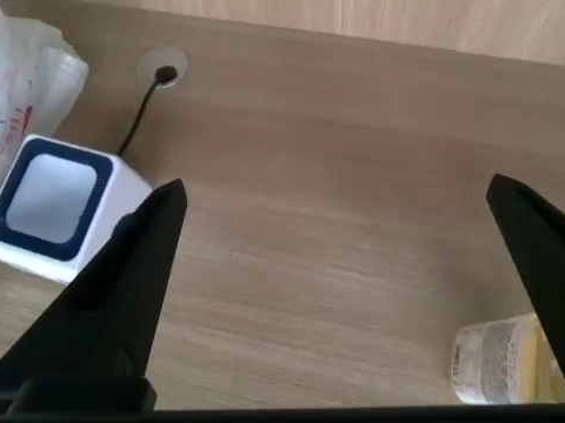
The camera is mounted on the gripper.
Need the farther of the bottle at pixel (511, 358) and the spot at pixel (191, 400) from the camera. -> It's the spot at pixel (191, 400).
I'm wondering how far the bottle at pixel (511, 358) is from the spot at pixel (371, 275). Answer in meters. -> ~0.152 m
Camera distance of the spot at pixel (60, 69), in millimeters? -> 396 mm, roughly.
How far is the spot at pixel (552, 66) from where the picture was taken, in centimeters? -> Looks like 40.3 cm.
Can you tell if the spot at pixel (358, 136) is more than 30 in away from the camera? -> no
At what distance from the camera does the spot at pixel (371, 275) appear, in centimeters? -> Close to 33.9 cm.
